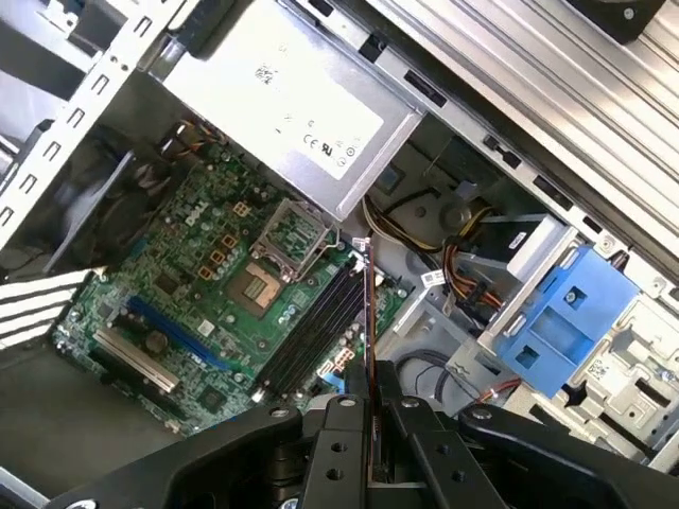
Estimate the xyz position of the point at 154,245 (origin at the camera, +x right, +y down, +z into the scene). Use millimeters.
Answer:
(-172, -13, 386)

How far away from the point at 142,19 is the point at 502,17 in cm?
32.0

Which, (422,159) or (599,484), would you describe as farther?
(422,159)

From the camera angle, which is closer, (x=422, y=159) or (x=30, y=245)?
(x=30, y=245)

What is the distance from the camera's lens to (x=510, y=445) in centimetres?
9.7

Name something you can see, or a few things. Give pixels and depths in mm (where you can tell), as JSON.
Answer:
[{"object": "blue drive bracket", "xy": [573, 308], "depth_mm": 240}, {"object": "ram", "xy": [368, 319]}]

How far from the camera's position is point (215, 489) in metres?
0.092

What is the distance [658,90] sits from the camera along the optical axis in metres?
0.390

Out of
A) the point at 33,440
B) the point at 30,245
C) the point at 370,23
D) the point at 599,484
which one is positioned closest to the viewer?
the point at 599,484

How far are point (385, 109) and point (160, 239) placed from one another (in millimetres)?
250

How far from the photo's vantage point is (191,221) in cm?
38.4

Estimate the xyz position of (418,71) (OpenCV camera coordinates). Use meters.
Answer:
(0.042, -0.102, 0.227)

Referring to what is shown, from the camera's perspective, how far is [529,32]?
1.265 feet

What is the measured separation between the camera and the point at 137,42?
0.718 ft

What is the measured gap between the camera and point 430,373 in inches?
16.23

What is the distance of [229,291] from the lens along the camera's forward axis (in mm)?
389

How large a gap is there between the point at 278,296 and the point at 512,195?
218 mm

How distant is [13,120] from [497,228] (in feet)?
1.414
